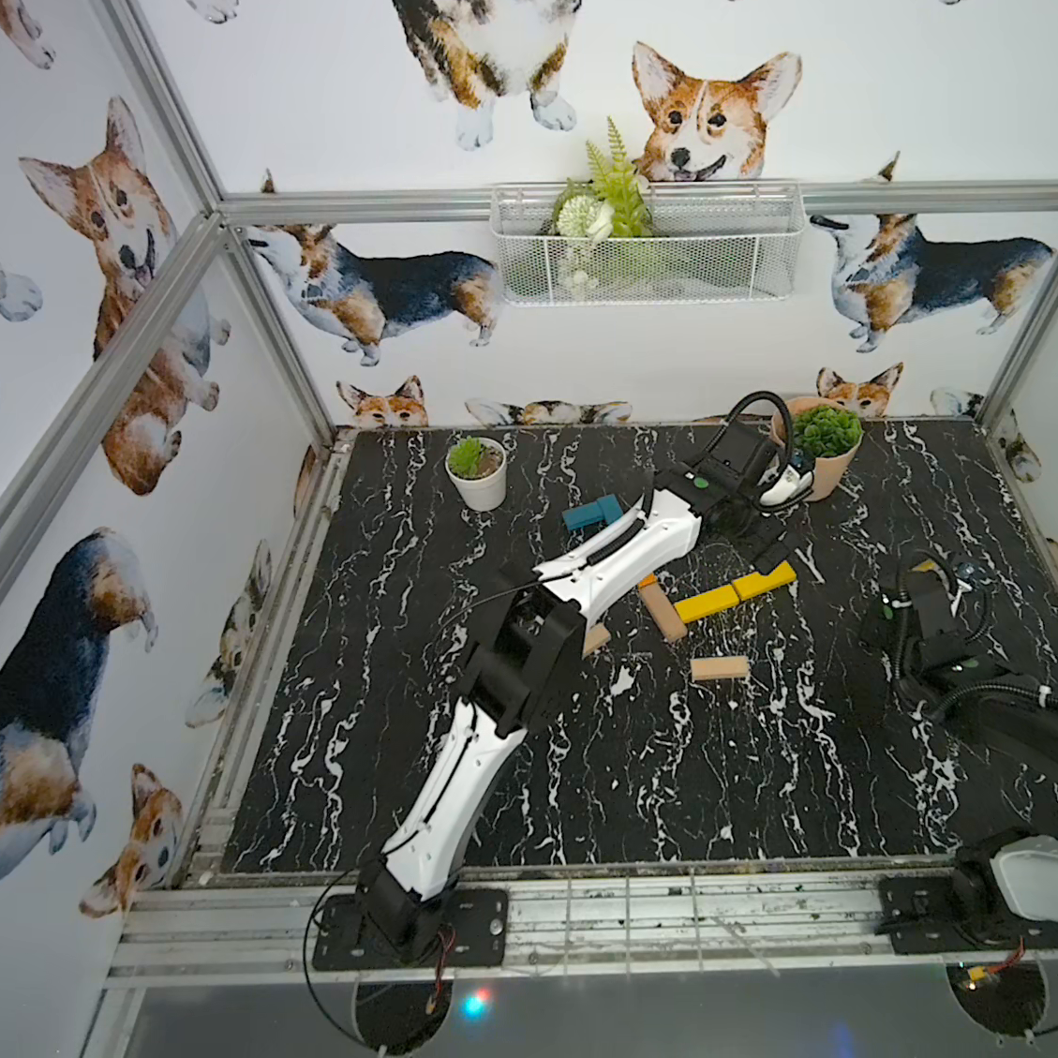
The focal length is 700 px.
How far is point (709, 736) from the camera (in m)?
0.891
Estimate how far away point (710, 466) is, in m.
0.769
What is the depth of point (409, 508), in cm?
113.7
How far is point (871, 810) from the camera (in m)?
0.834
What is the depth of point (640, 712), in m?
0.911
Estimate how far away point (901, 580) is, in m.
0.699
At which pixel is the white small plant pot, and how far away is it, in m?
(478, 469), 1.067 m
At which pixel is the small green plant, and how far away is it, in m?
(466, 454), 1.053 m
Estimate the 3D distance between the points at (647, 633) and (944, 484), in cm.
56.6
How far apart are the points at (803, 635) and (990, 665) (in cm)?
33.6
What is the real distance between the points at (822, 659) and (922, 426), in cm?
51.7
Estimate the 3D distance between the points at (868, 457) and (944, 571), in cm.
46.0
